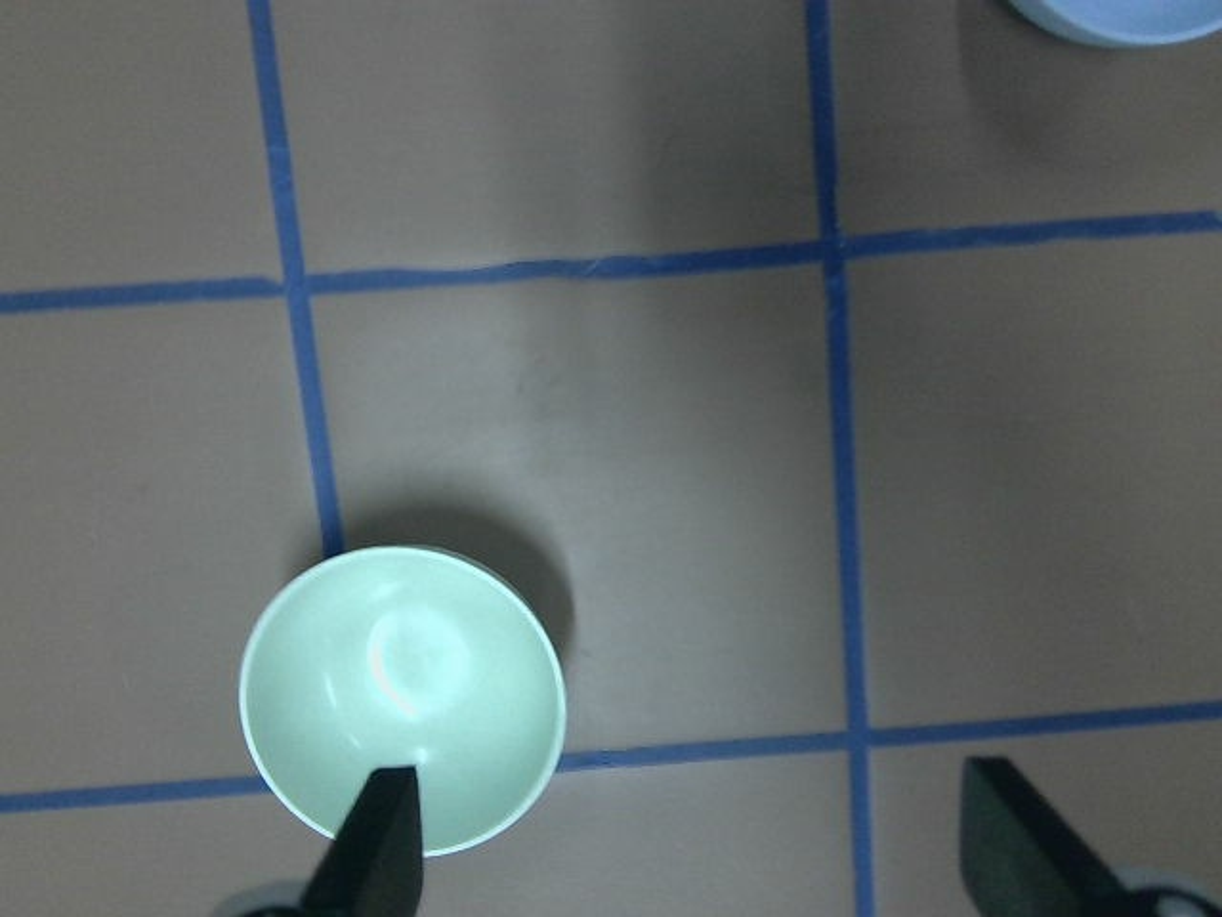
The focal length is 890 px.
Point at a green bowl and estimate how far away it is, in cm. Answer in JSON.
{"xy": [396, 658], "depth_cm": 41.5}
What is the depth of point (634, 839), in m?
0.444
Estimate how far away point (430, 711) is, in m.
0.419
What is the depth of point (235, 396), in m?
0.404
